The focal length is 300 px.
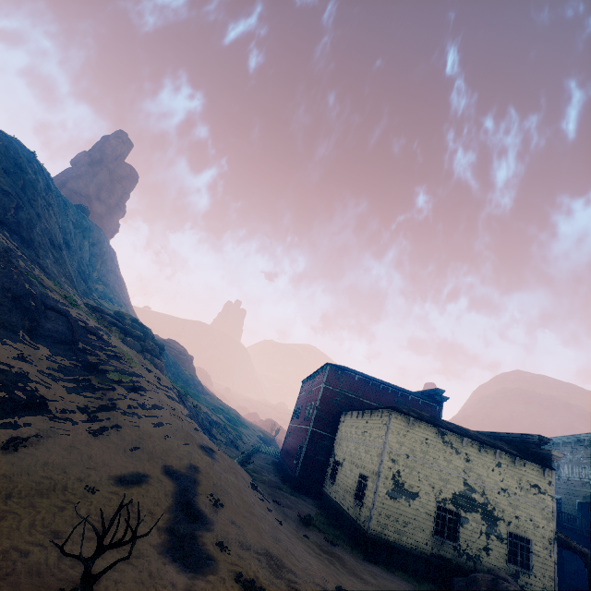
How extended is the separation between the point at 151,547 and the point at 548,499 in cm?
2048

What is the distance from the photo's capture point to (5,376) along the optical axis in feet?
39.3

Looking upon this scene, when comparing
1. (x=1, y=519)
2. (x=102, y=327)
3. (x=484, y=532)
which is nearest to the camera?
(x=1, y=519)

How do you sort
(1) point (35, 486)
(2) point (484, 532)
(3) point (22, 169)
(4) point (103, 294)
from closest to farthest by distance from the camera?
(1) point (35, 486) → (2) point (484, 532) → (3) point (22, 169) → (4) point (103, 294)

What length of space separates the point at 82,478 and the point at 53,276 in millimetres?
23688

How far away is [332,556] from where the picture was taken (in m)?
12.9

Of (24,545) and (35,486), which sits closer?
(24,545)

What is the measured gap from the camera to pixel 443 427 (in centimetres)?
1697

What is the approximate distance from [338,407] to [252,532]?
1804 centimetres

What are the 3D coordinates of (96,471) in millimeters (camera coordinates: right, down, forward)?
(-6892, 6093, 10234)

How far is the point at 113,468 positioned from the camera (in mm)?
10750

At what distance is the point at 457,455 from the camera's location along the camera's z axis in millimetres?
16703

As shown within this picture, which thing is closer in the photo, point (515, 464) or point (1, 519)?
point (1, 519)

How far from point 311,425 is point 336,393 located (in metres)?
3.71

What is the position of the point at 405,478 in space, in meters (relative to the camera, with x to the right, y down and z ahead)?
(5.93, 9.85, 15.88)

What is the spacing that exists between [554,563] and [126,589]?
817 inches

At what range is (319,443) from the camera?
86.8 feet

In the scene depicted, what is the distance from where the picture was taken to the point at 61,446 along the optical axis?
10.8 m

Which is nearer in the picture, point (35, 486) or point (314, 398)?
point (35, 486)

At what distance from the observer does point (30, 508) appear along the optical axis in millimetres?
7582

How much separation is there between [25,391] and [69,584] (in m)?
9.32

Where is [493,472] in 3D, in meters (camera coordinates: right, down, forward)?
(11.14, 9.95, 16.62)

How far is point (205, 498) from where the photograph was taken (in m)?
11.5
